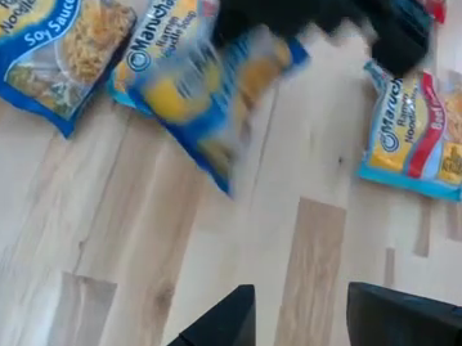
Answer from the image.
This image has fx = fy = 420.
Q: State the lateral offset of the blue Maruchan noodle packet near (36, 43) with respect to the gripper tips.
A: 7.3 inches left.
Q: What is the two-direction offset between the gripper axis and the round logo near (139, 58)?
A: 4.6 inches left and 2.9 inches up.
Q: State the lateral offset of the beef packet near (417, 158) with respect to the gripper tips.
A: 5.3 inches right.
